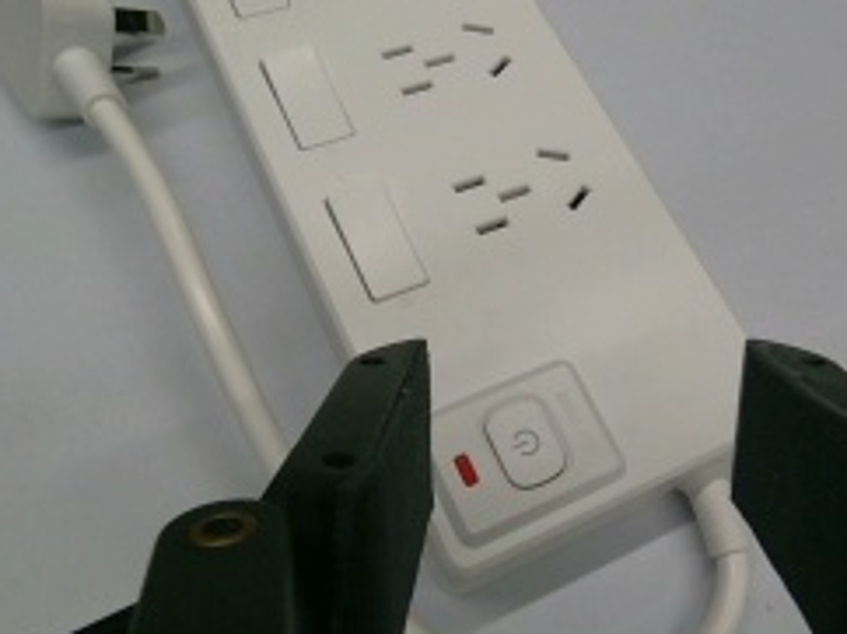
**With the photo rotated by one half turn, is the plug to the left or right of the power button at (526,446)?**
right

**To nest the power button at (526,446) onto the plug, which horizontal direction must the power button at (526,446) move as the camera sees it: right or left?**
left

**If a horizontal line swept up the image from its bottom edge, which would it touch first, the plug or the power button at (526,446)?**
the power button

